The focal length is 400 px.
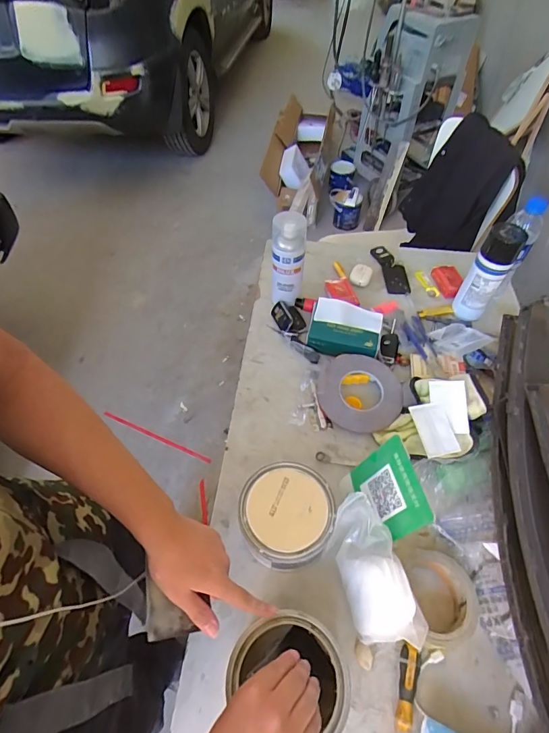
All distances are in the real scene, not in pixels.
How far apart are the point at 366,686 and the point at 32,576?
0.413m

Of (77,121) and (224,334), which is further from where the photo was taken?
(77,121)

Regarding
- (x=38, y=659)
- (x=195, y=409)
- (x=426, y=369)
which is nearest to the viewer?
(x=38, y=659)

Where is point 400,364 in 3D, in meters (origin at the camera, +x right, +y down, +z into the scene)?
(0.242, -0.005, 0.761)

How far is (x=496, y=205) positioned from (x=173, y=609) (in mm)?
1305

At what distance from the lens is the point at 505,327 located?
0.752 m

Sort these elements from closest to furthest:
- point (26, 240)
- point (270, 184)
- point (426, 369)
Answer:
point (426, 369), point (26, 240), point (270, 184)

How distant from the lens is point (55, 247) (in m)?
1.901

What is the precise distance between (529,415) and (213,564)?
49.2 centimetres

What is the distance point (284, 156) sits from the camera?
7.156 feet

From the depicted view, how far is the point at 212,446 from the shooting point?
4.605ft

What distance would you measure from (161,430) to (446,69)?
224.8cm

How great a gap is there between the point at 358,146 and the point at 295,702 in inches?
99.16

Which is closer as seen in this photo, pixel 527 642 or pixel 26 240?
pixel 527 642

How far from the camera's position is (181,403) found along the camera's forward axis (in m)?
1.509

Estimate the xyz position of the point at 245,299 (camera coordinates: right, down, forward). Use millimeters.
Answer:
(-133, -303, 1797)

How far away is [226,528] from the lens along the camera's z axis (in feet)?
1.922

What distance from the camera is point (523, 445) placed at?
0.574m

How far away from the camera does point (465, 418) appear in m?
0.634

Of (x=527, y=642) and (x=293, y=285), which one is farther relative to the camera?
(x=293, y=285)

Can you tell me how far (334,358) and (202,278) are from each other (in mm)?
1375

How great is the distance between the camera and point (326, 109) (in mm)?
2315

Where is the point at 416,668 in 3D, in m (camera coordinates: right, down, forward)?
(0.171, 0.363, 0.478)
